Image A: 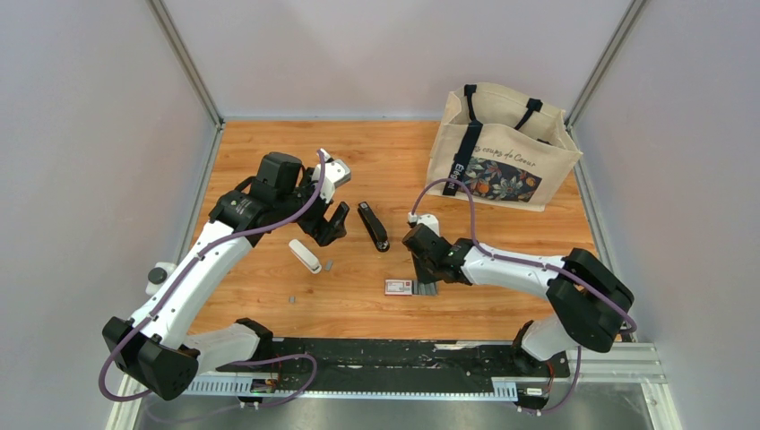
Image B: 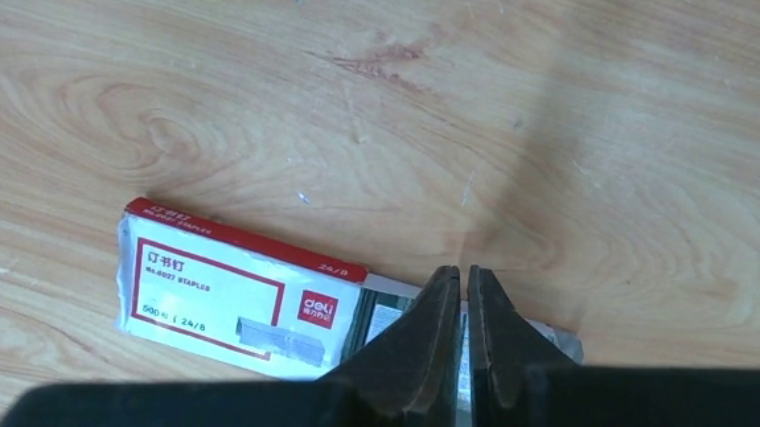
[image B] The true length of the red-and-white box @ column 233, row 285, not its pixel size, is 0.07 m.
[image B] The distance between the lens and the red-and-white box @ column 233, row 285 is 0.16 m.
